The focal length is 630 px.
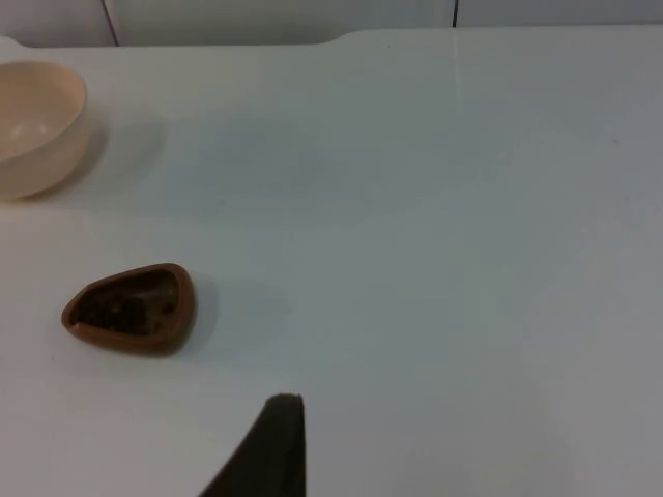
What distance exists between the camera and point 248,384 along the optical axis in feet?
1.45

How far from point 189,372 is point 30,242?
203mm

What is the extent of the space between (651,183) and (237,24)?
0.48m

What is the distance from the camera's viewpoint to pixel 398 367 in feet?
1.45

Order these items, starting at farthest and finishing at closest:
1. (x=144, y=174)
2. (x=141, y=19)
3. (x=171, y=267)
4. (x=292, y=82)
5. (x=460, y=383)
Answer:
(x=141, y=19), (x=292, y=82), (x=144, y=174), (x=171, y=267), (x=460, y=383)

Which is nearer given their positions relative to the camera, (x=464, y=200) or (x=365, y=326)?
(x=365, y=326)

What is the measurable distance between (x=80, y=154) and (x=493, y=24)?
18.79 inches

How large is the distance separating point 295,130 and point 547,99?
0.25 m

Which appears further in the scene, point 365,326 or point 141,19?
point 141,19

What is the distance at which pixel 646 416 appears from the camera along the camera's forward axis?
409 mm

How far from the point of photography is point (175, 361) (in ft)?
1.50

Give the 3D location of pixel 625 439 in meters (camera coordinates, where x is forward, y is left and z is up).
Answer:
(0.399, -0.185, -0.109)

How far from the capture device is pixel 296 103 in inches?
25.61

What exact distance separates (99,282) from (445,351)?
262 mm

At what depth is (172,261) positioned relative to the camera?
1.698 ft

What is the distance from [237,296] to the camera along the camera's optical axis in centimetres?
49.1

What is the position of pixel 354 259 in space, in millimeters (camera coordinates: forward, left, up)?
(509, -20, 6)

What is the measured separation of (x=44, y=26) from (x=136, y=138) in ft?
0.81

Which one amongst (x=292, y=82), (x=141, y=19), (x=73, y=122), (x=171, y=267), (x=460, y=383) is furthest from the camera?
(x=141, y=19)

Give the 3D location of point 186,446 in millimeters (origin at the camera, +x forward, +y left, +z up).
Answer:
(414, 93, -118)

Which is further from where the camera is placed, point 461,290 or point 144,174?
point 144,174

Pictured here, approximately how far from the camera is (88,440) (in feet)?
1.38

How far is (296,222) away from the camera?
0.54 meters
